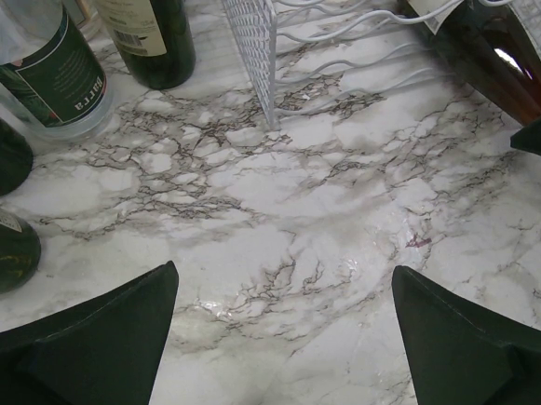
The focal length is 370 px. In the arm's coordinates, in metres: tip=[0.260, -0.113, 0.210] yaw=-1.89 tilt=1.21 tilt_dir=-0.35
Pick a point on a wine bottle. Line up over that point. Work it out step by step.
Wine bottle: pixel (20, 241)
Going straight down, the gripper lands at: (275, 319)
Gap right in the image ~ -0.213 m
Gap up in the image ~ 0.057 m
Image right, in the arm's axes = (cos(yaw), sin(yaw)) = (cos(-1.89), sin(-1.89)) = (-0.314, -0.949)
Image up, in the arm's axes = (-sin(yaw), cos(yaw)) = (0.949, -0.314)
Move = gap right * image right + gap up * image up = -0.213 * (-0.314, -0.949) + 0.057 * (0.949, -0.314) = (0.121, 0.184) m
New position = tip + move = (0.260, -0.113) + (0.121, 0.184) = (0.381, 0.071) m
Length of the move = sqrt(0.121**2 + 0.184**2) = 0.220 m
Lined up before the move (within 0.02 m)? 0.220 >= 0.02, so no
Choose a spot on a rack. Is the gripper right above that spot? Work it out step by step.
Rack: pixel (284, 30)
Going straight down, the gripper lands at: (275, 319)
Gap right in the image ~ 0.004 m
Gap up in the image ~ 0.333 m
Image right, in the arm's axes = (cos(yaw), sin(yaw)) = (cos(-1.89), sin(-1.89)) = (-0.314, -0.949)
Image up, in the arm's axes = (-sin(yaw), cos(yaw)) = (0.949, -0.314)
Move = gap right * image right + gap up * image up = 0.004 * (-0.314, -0.949) + 0.333 * (0.949, -0.314) = (0.315, -0.108) m
New position = tip + move = (0.260, -0.113) + (0.315, -0.108) = (0.575, -0.221) m
Length of the move = sqrt(0.315**2 + (-0.108)**2) = 0.333 m
Lined up (within 0.02 m)? 0.333 >= 0.02, so no
